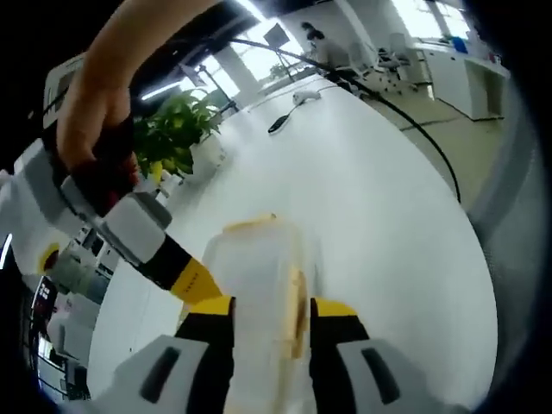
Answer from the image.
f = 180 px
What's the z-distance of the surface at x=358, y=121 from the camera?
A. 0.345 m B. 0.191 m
A

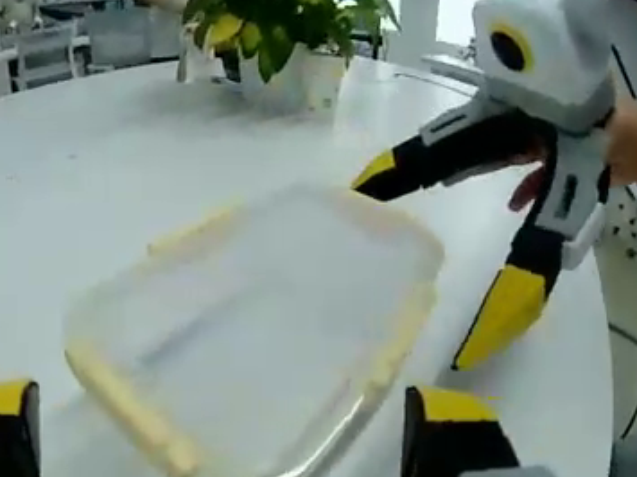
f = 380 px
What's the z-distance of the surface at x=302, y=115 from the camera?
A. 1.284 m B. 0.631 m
B

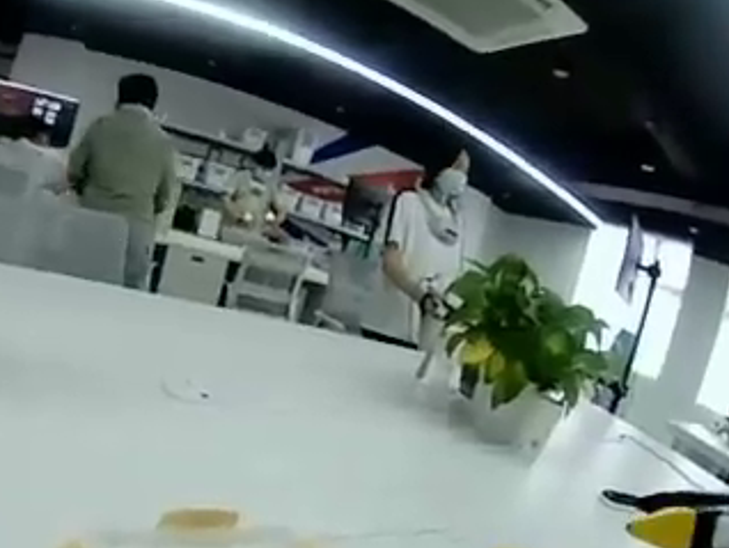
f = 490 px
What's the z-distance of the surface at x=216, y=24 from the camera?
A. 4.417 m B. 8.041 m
A

